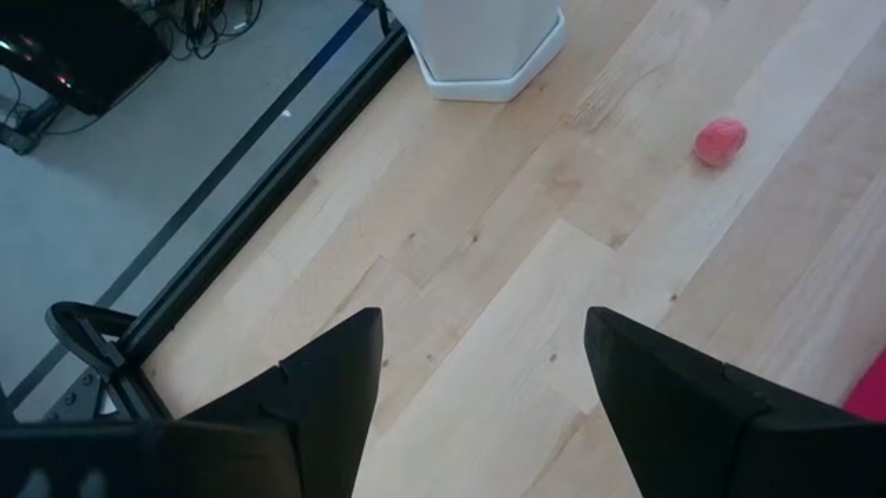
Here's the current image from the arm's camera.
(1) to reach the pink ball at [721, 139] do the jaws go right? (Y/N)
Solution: Y
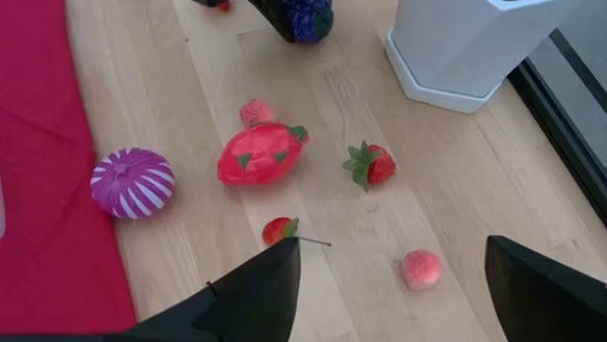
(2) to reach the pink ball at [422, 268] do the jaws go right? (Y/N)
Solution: Y
